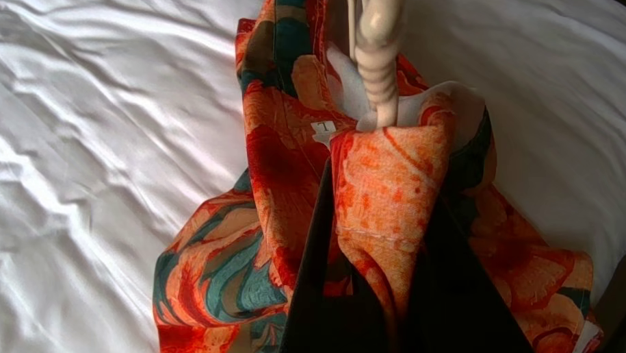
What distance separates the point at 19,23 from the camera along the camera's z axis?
46.3 centimetres

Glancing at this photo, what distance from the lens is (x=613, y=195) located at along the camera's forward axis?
0.444 meters

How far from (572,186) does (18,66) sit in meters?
0.566

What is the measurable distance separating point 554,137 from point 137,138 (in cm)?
42.3

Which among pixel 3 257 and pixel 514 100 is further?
pixel 514 100

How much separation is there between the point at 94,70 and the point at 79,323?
0.799 ft

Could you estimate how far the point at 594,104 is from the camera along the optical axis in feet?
1.565

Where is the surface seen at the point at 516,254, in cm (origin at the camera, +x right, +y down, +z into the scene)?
(18.4, 7.1, 39.0)

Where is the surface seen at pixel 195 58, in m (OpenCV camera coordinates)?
(-0.122, -0.123, 0.466)

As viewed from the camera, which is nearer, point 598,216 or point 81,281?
point 81,281

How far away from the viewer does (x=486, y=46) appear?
1.605 feet

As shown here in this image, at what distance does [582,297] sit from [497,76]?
0.790ft

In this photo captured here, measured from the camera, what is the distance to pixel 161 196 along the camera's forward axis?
40.7 cm

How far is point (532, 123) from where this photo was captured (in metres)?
0.458

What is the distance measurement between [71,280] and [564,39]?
0.568 m

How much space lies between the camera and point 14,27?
1.511 ft

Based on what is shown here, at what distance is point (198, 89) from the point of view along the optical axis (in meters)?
0.450

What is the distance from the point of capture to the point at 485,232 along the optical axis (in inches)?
15.63

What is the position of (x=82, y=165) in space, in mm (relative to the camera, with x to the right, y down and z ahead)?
(-211, -10, 412)

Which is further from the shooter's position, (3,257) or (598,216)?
(598,216)

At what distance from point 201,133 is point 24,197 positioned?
0.162 m
